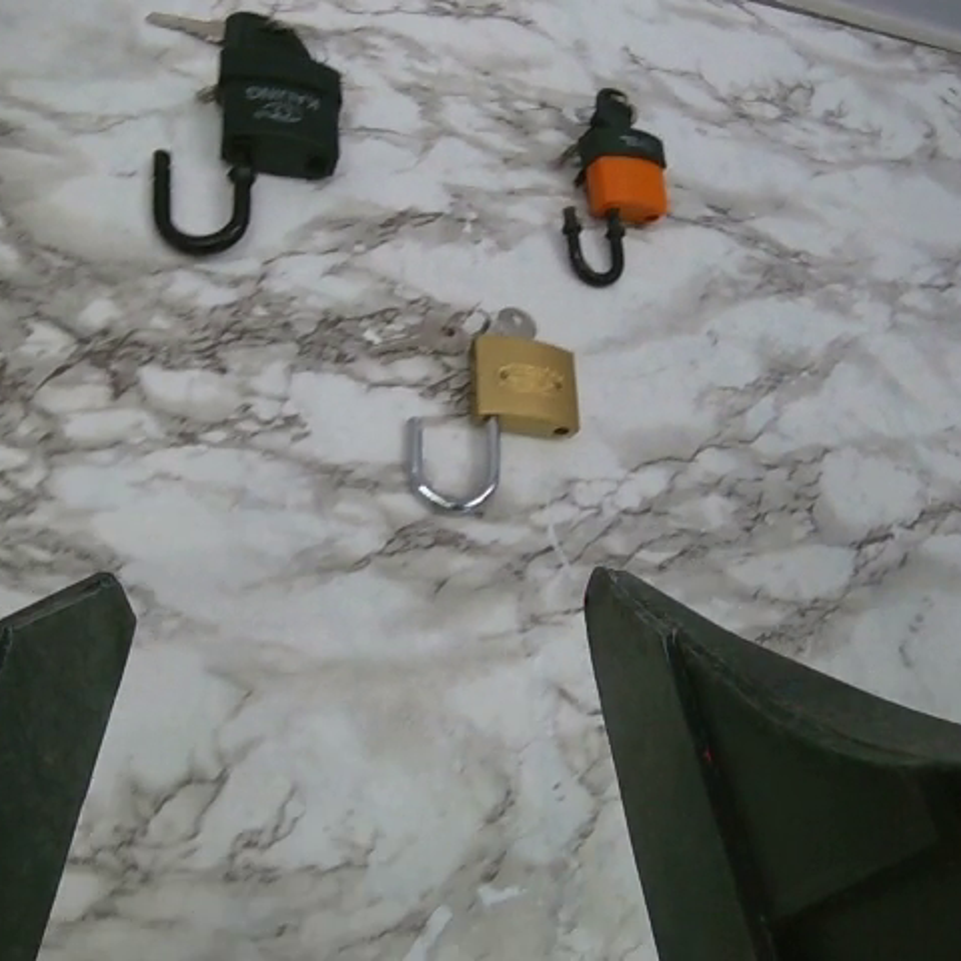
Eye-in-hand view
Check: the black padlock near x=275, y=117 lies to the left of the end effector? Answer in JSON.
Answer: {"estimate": true}
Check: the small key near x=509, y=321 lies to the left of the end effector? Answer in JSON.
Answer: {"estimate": false}
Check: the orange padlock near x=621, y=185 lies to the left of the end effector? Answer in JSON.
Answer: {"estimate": false}
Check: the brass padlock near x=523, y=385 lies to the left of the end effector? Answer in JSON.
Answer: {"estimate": false}
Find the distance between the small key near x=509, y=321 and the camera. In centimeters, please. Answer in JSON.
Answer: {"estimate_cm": 36.7}
